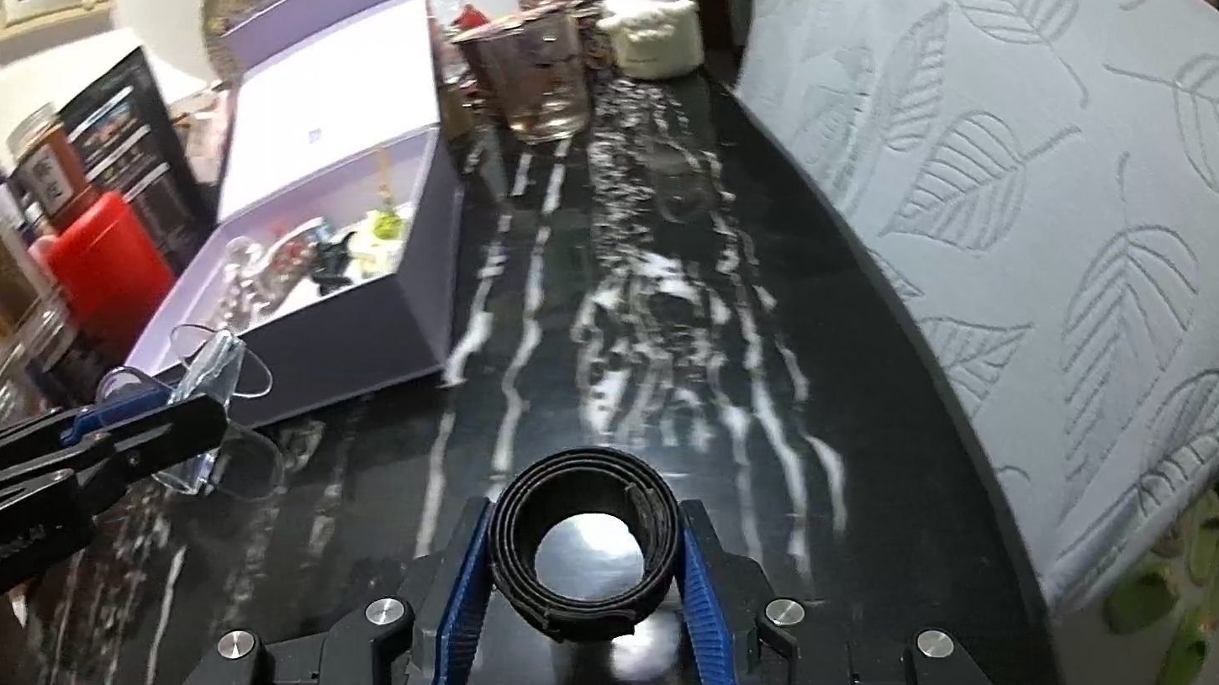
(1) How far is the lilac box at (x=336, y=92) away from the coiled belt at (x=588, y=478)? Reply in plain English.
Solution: The vector from the lilac box at (x=336, y=92) to the coiled belt at (x=588, y=478) has a length of 17.6in.
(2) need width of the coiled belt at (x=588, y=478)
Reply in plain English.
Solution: The width of the coiled belt at (x=588, y=478) is 1.6in.
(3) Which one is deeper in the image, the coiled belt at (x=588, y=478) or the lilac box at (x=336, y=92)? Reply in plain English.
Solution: Checking the lilac box at (x=336, y=92) against the coiled belt at (x=588, y=478), the farther from the camera turns out to be the lilac box.
